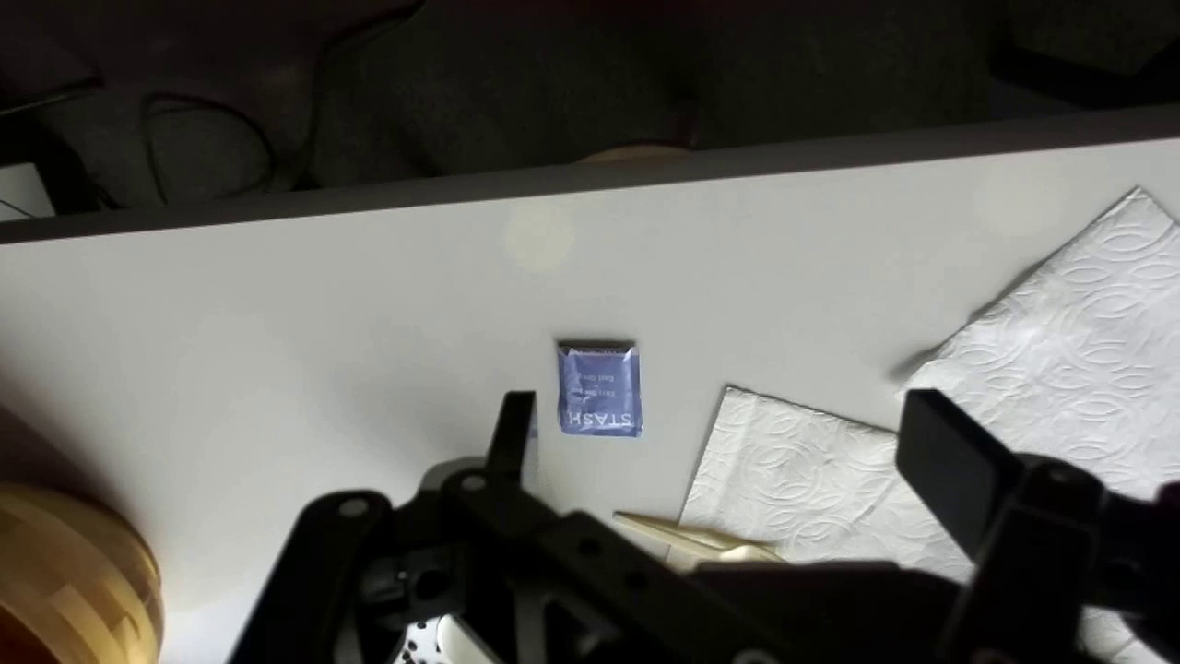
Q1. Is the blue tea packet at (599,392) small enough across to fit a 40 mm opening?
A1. No

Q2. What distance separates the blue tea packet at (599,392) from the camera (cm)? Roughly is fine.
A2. Depth: 50 cm.

